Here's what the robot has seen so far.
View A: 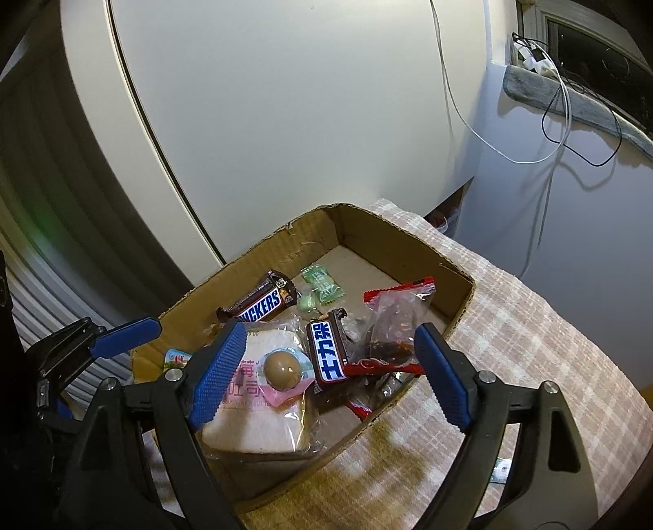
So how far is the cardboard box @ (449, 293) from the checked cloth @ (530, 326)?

approx. 4.2 in

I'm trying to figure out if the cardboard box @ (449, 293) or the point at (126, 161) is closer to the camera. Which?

the point at (126, 161)

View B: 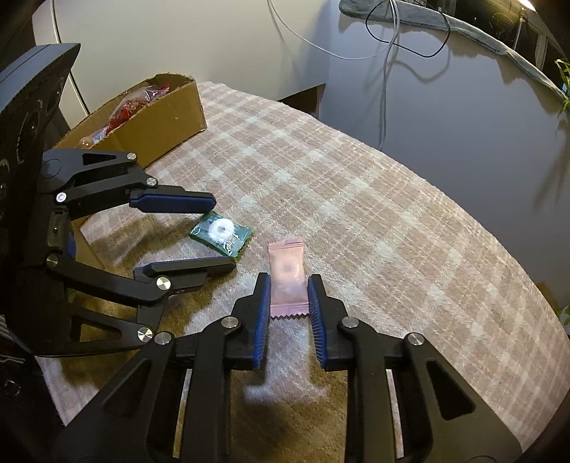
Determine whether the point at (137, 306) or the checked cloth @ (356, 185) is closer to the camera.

the point at (137, 306)

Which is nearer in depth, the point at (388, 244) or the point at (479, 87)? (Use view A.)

the point at (388, 244)

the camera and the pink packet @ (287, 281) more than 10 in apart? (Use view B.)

no

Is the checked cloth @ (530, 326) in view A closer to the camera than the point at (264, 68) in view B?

yes

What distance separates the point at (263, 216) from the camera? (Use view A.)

approx. 10.1 in

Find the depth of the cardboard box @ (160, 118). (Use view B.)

approx. 6.9 in

